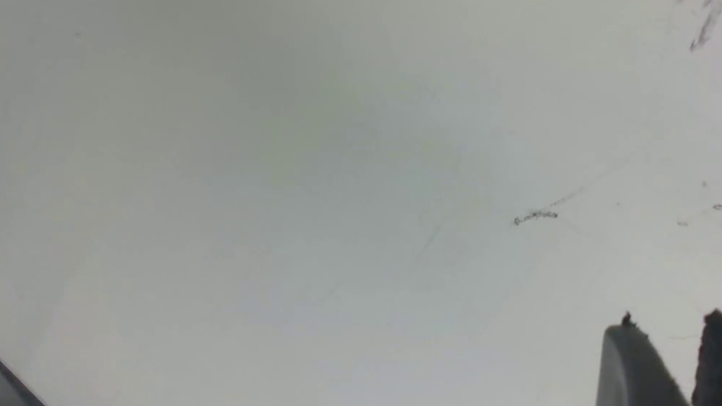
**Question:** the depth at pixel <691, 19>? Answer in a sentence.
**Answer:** Pixel <691, 19> sits about 24.4 centimeters away.

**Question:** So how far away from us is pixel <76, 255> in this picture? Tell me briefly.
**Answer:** About 31.6 centimeters from the camera.

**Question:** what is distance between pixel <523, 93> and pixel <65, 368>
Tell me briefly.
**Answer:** ~23.2 centimeters

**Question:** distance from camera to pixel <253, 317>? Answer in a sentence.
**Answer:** I'd estimate 27.6 centimeters.

